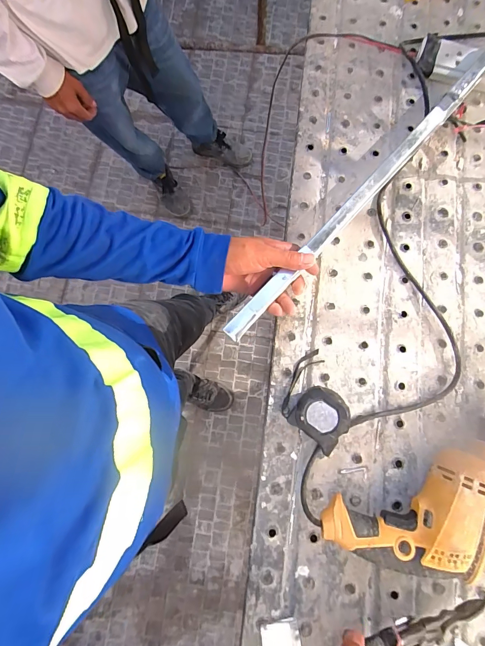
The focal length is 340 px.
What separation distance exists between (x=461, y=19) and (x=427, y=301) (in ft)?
1.708

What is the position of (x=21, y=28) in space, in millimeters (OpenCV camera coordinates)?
(-394, -530, 574)

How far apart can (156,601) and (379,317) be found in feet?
4.478

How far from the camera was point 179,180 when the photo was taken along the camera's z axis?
1510 mm

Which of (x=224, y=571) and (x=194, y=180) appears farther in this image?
(x=194, y=180)

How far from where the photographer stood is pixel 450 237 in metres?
0.480

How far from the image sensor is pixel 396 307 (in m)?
0.474

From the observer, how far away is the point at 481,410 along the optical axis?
17.94 inches

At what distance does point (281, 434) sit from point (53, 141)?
177.6 centimetres

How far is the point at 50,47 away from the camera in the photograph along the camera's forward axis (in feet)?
1.987

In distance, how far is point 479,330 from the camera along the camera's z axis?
1.529 ft

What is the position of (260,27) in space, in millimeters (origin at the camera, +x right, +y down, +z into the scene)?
(55, -919, 950)

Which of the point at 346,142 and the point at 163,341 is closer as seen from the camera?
the point at 346,142

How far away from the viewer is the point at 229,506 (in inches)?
51.16

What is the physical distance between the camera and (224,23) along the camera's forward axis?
1683 mm

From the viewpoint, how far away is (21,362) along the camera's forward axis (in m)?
0.224

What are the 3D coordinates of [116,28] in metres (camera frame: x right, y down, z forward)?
(-0.264, -0.622, 0.664)

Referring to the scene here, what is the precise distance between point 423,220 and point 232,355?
39.34 inches

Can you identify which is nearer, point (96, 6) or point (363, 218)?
point (363, 218)

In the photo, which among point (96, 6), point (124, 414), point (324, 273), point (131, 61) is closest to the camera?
point (124, 414)

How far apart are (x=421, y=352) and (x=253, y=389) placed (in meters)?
0.950

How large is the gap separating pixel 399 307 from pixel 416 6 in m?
0.545

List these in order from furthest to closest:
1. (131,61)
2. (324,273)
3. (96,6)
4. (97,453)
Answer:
(131,61)
(96,6)
(324,273)
(97,453)
